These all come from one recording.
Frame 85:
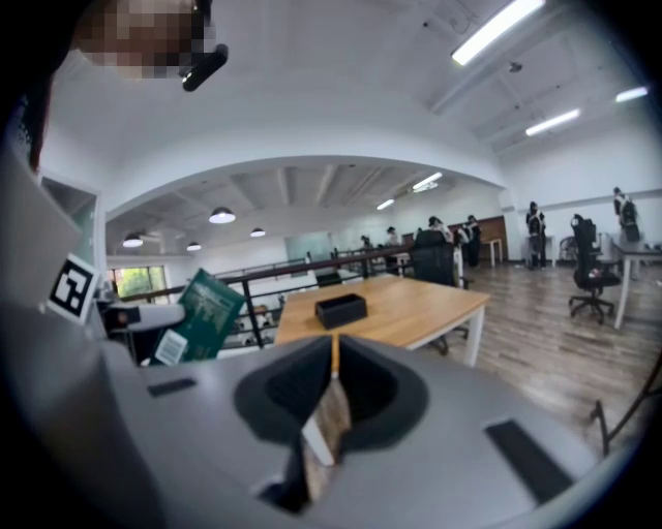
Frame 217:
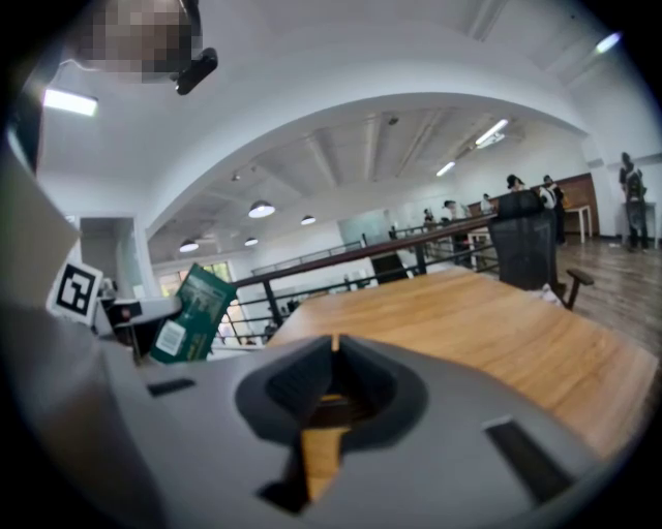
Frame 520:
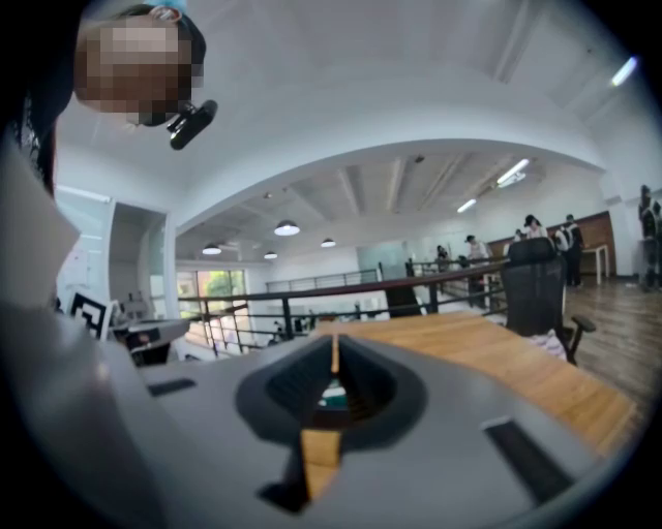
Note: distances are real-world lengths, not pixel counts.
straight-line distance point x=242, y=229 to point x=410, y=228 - 22.8 ft
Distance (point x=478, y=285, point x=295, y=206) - 18.5 ft
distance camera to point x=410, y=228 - 19.2 ft
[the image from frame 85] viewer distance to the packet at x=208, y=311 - 0.6 ft
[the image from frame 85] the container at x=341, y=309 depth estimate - 2.1 ft
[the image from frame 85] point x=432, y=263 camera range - 5.0 ft
